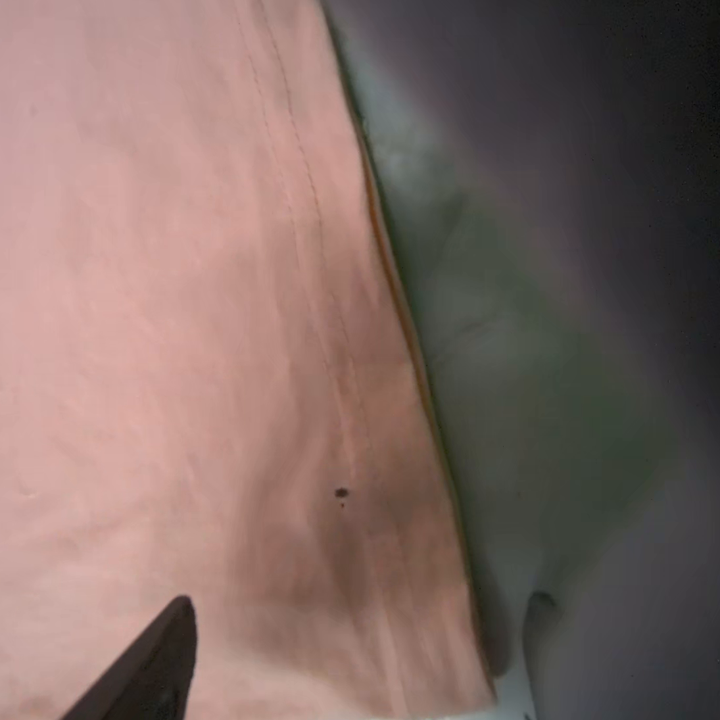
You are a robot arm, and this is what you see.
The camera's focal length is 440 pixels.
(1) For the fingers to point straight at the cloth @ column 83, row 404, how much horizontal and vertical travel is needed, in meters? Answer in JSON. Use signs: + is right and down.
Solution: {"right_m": -0.074, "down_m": -0.024}
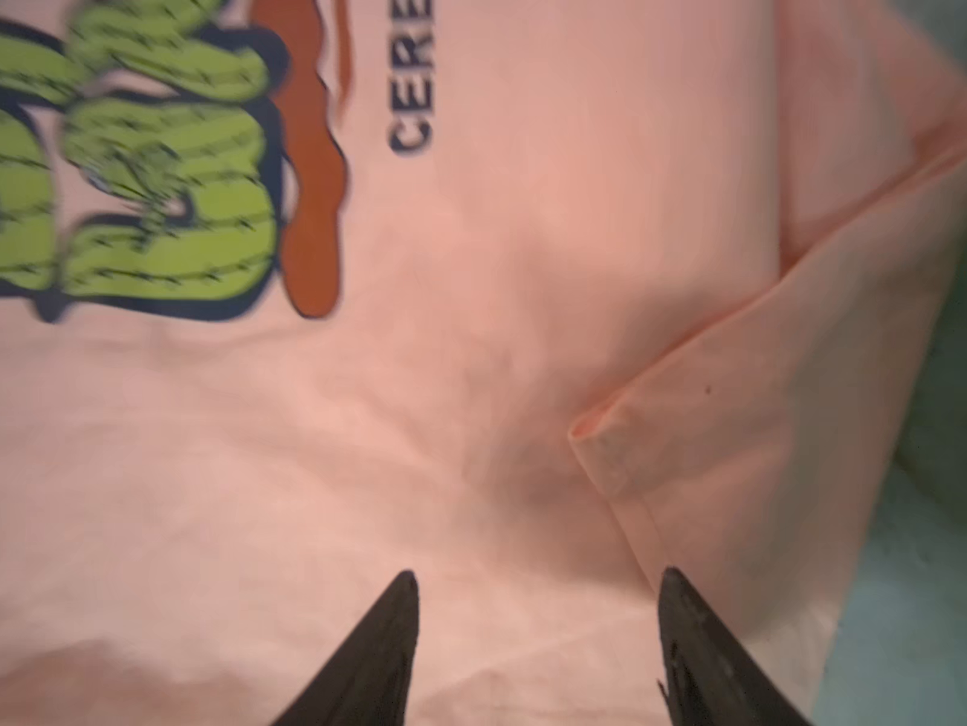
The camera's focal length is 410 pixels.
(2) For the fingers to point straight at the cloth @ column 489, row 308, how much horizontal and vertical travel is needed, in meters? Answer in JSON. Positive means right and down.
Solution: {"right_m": -0.014, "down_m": -0.042}
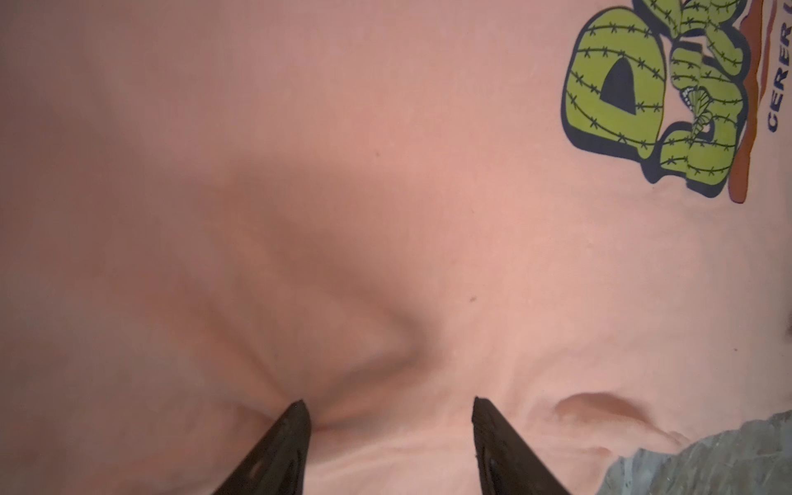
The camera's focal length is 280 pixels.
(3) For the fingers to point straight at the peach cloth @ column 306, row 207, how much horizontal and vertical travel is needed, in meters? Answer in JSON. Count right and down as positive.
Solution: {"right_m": -0.027, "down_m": -0.061}
